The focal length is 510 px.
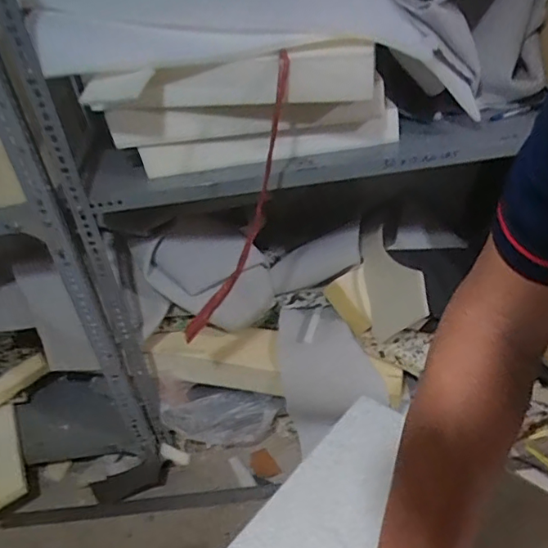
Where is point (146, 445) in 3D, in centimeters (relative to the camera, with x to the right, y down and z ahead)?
(-33.1, 44.7, 134.2)

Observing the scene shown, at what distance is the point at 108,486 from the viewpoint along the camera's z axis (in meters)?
1.280

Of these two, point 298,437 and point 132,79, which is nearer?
point 132,79

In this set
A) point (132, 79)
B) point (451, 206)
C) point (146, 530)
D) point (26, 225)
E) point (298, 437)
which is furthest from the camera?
point (451, 206)

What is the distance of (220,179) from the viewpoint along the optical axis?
3.188 ft

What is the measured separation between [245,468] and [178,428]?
0.204 meters

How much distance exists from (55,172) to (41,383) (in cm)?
74.9

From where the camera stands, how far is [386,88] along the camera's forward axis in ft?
3.128

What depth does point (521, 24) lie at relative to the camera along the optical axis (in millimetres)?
1126

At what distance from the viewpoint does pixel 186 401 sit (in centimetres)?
132.8

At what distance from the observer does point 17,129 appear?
84.0 centimetres

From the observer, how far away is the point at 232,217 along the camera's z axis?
1.303 meters

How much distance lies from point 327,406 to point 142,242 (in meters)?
0.626

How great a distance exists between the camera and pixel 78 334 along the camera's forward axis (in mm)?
1348

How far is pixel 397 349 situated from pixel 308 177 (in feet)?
1.768

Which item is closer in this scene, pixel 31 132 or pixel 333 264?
pixel 31 132

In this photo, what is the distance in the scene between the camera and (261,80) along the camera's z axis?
86.6 centimetres

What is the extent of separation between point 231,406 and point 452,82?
3.023ft

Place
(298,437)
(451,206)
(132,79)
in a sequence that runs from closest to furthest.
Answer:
(132,79)
(298,437)
(451,206)

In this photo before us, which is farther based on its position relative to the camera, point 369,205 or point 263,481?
point 369,205

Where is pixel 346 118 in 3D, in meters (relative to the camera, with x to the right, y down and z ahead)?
(0.134, -0.288, 0.953)

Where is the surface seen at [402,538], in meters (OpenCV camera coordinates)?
(0.078, 0.161, 0.313)

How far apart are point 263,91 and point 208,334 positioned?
2.163 ft
